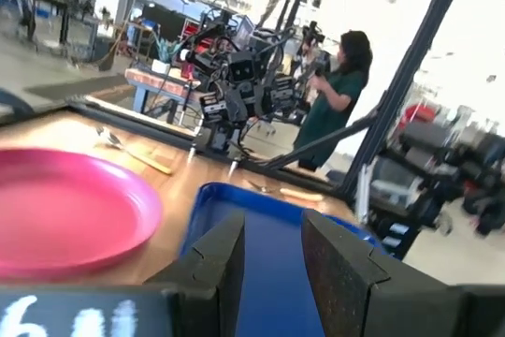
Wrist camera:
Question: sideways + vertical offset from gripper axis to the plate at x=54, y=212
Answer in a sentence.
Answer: You'd move 0.257 m to the left and 0.123 m down.

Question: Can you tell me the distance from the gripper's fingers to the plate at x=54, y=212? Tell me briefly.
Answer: 0.374 m in a straight line.

